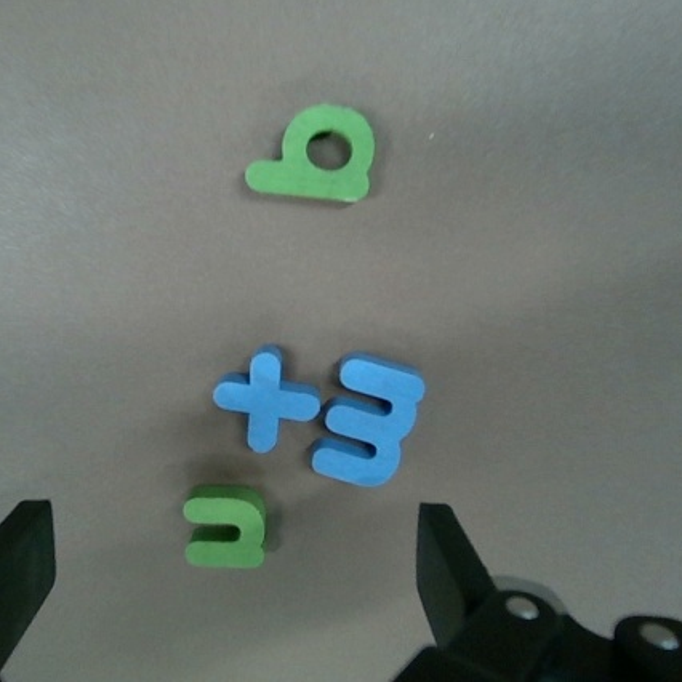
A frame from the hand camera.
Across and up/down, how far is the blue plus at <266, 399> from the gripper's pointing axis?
0.8 cm right and 3.5 cm up
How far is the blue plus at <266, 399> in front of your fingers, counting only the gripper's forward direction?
1.3 cm
